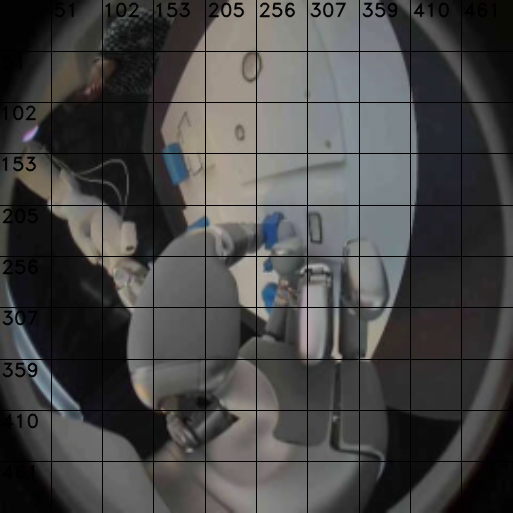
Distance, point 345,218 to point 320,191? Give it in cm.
2.6 cm
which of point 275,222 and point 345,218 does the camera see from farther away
point 275,222
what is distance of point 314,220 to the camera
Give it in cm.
11.7 cm
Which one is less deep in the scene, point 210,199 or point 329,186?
point 329,186
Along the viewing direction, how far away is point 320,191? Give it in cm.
10.3 cm
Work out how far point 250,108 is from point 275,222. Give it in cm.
8.6 cm
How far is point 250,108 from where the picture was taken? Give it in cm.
10.1 cm
